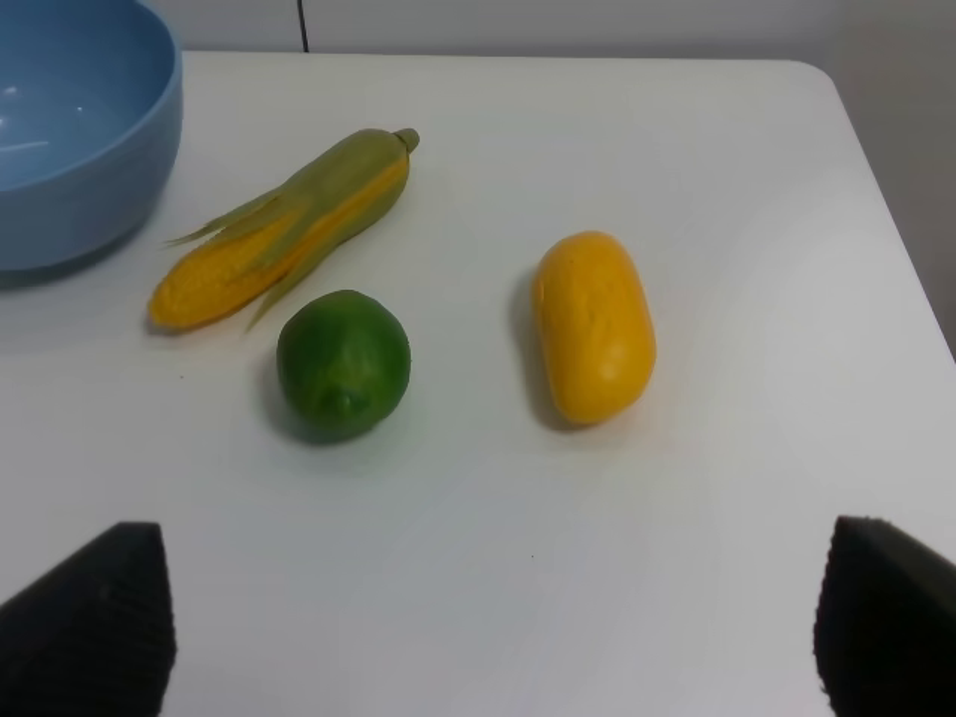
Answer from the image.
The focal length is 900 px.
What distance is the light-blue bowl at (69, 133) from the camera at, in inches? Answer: 22.4 inches
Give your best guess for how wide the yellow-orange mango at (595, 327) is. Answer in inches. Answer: 2.3 inches
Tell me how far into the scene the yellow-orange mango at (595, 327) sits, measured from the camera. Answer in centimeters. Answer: 44.1 centimeters
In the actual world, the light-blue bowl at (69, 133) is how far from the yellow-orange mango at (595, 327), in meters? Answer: 0.362 meters
